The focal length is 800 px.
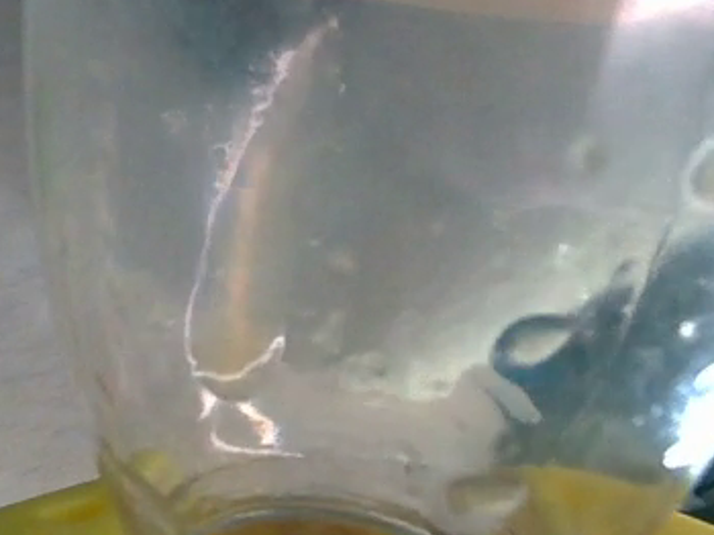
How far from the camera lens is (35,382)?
1.303ft

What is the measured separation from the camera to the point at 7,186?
0.47 meters

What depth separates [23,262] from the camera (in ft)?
1.44

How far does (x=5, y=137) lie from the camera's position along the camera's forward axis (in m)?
0.49

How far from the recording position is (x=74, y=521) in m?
0.08

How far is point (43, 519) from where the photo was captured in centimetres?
7.6

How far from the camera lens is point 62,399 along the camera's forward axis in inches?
15.78

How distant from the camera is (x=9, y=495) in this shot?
354 mm

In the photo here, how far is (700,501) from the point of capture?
72.5 centimetres
